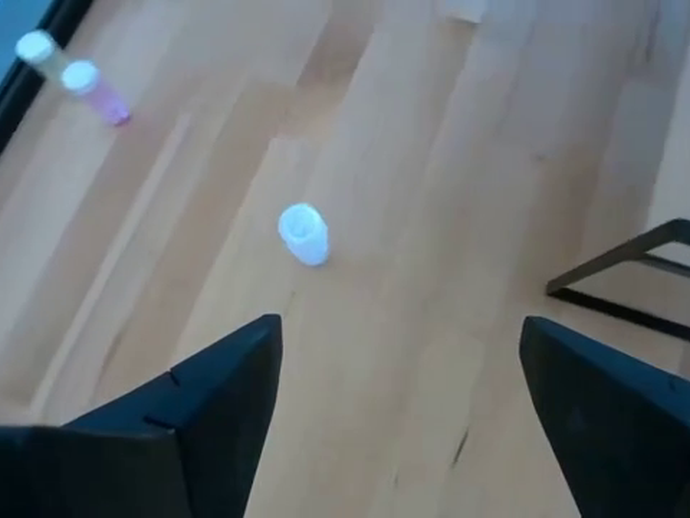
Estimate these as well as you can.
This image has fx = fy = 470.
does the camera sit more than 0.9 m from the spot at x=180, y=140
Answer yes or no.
no
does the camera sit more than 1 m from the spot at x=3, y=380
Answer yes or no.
no
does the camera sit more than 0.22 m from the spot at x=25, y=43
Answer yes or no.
yes
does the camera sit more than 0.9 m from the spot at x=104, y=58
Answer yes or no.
no
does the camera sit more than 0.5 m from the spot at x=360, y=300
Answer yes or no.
no
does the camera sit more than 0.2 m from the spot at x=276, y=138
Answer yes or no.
yes
